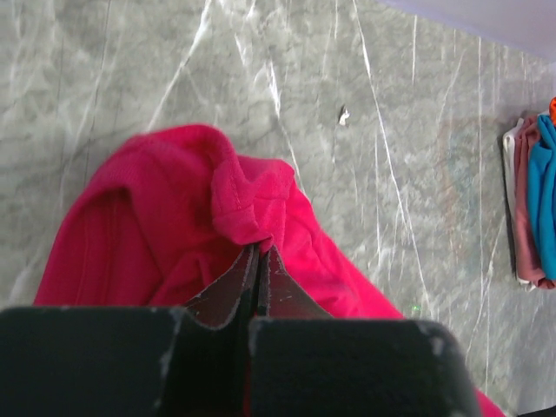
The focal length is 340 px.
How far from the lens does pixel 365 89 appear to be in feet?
0.836

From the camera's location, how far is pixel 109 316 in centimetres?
3.4

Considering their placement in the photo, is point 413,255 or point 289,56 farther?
point 413,255

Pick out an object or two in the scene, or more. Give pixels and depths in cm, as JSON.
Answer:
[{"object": "teal shirt", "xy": [547, 200], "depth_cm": 39.1}, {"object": "pinkish shirt", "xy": [523, 218], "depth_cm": 41.4}, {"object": "red shirt", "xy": [148, 235], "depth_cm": 14.1}, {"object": "white shirt", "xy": [510, 166], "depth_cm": 41.6}]

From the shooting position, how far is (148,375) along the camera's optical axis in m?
0.031

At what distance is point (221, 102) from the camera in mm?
177

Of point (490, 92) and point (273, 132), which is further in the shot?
point (490, 92)

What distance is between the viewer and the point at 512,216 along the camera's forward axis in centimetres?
43.0

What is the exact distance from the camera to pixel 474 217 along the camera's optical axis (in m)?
0.373

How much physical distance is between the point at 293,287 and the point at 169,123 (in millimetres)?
105

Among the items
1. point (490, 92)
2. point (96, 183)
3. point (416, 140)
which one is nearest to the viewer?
point (96, 183)

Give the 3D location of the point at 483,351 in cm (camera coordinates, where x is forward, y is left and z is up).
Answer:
(37.7, -23.2, -15.8)

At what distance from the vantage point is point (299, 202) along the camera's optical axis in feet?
0.582

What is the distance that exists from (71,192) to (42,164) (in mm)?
14

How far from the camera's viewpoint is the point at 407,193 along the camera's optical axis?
0.286 m

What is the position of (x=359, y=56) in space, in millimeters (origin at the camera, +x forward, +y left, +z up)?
(251, -61, 114)

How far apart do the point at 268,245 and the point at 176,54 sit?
102mm

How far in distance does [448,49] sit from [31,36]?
36.0 centimetres
